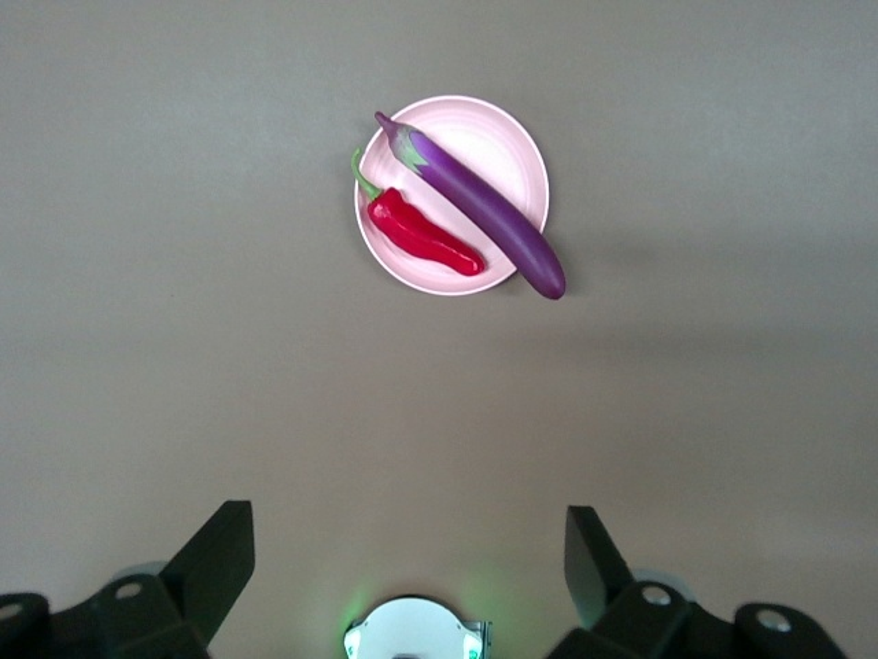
Input: In the wrist cam, what up/down offset separates the end effector's pointing axis from the eggplant? I need it in inches. Return JSON. Positive means down.
Output: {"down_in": -7.2}
Input: Checking: how far is the red chili pepper from my camera right now? I need it in inches. Return JSON.
Output: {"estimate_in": 21.0}
Input: Move the end effector until it points at the red chili pepper — how far in each direction, sideways and vertical? I need it in inches. Return JSON. Count left and down as positive.
Output: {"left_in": 1.6, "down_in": -5.9}
Input: Give the along-axis distance from the fingertip plane to the eggplant. I need it in inches. Return JSON.
Output: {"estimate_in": 14.4}
Input: right shift needed to reach the eggplant? Return JSON.
Output: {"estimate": true}
